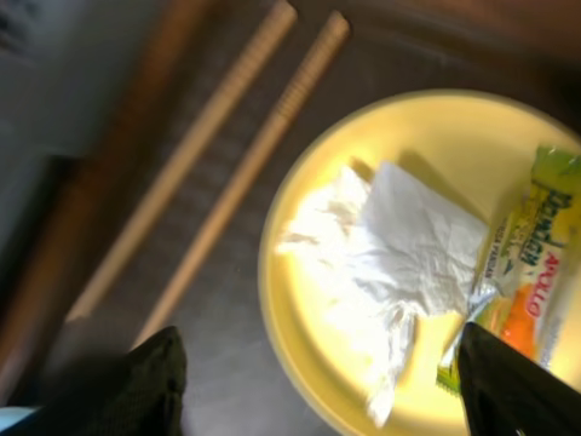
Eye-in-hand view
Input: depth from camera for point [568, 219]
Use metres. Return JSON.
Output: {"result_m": 0.181}
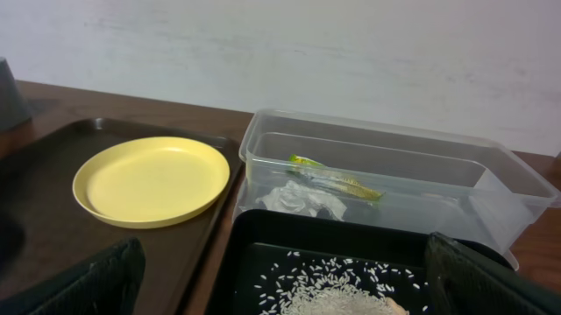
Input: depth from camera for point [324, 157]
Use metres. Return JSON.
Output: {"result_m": 0.390}
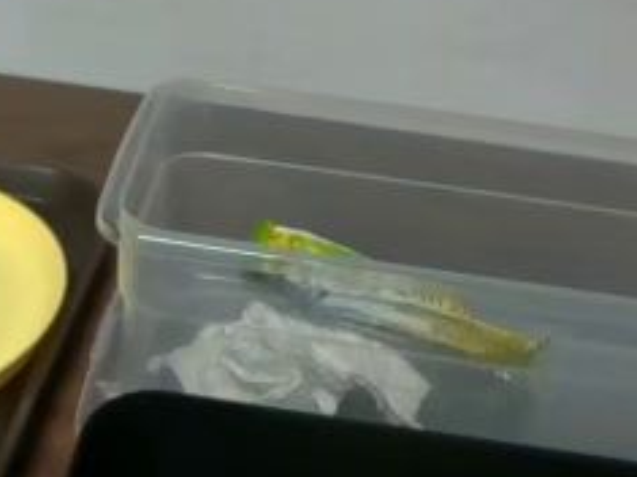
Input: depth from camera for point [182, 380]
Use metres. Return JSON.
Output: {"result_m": 0.328}
